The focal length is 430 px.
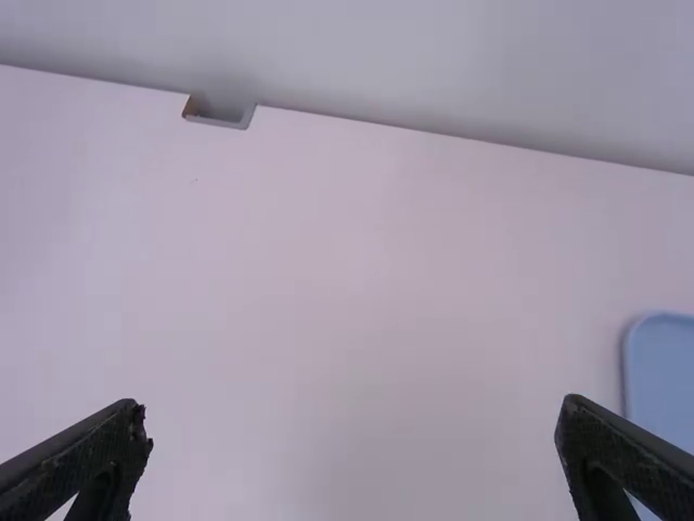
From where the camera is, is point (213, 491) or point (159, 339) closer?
point (213, 491)

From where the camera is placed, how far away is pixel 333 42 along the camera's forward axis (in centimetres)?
35.3

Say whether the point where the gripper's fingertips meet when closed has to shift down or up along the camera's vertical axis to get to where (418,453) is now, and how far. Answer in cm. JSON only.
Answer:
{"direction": "down", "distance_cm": 9.0}

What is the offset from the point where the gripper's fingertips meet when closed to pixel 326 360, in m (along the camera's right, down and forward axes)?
(-0.016, 0.033, 0.211)

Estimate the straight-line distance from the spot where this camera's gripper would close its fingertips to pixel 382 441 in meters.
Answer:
0.208

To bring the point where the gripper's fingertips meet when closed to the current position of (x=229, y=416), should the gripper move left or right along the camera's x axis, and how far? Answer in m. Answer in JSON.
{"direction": "left", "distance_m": 0.082}

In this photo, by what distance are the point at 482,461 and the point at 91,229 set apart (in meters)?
0.344

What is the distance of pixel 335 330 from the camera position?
0.314 meters

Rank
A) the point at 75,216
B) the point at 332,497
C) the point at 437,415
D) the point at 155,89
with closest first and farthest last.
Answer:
the point at 332,497
the point at 437,415
the point at 75,216
the point at 155,89

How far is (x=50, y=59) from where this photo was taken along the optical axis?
43.2cm

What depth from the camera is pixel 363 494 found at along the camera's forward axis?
272mm

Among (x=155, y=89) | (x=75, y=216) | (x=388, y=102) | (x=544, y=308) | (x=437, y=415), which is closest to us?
(x=437, y=415)

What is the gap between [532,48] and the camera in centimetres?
32.3

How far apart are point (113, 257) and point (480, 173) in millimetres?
314

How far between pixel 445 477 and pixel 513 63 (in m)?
0.313

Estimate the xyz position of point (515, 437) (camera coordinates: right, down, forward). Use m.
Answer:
(0.113, 0.117, 0.286)

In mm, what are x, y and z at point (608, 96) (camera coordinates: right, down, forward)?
(214, -139, 345)

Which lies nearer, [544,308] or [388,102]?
[544,308]

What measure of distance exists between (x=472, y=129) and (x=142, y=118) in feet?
1.018

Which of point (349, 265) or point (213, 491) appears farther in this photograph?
point (349, 265)

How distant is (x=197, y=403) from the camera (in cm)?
29.2

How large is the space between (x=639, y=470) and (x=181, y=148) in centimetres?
39.3

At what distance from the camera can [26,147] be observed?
1.237ft

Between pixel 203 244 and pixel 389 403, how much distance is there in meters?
0.189

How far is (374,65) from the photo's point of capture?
366 mm

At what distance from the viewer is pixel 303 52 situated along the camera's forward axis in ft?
1.207

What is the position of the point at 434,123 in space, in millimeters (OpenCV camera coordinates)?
(83, -137, 408)
